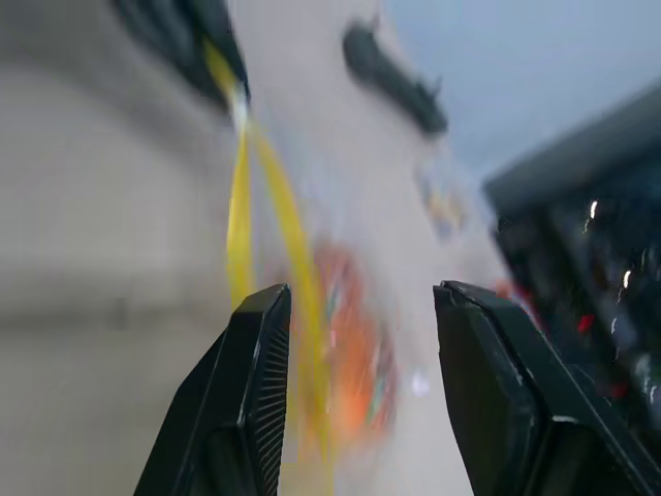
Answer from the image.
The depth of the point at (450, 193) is 23 inches.
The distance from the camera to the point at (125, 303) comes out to 7 inches.
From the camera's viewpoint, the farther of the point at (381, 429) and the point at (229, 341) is the point at (381, 429).
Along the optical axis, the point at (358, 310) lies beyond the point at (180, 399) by 9 inches.
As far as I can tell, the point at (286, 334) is 4 inches from the camera.
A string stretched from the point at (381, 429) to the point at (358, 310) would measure 3 inches.
